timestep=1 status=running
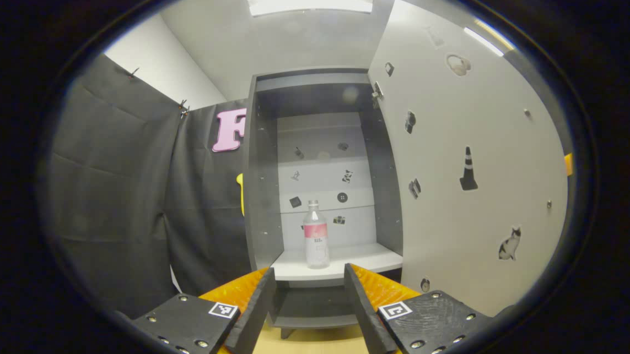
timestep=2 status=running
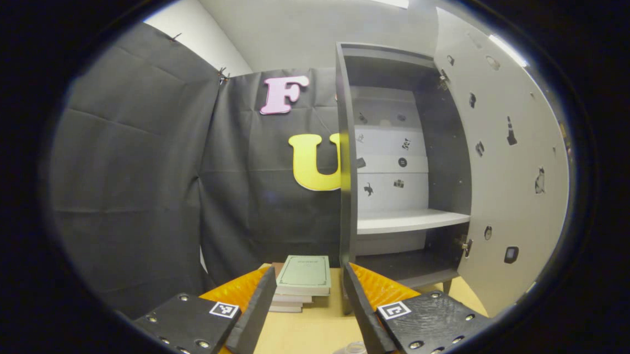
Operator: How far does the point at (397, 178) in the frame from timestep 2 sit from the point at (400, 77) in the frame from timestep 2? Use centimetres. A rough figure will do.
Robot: 50 cm
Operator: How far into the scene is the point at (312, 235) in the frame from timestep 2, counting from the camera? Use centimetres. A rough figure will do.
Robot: It's 83 cm away.
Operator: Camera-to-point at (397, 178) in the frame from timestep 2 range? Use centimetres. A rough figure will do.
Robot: Its depth is about 66 cm.
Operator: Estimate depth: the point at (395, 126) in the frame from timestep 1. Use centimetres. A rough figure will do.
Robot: 38 cm, roughly.
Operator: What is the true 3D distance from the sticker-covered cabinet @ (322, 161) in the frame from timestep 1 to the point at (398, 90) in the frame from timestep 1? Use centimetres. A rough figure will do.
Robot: About 45 cm.
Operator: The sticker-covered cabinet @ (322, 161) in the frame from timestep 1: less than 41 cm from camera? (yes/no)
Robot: No
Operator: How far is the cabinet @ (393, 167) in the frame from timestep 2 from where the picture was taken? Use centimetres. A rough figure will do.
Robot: That's 67 cm.
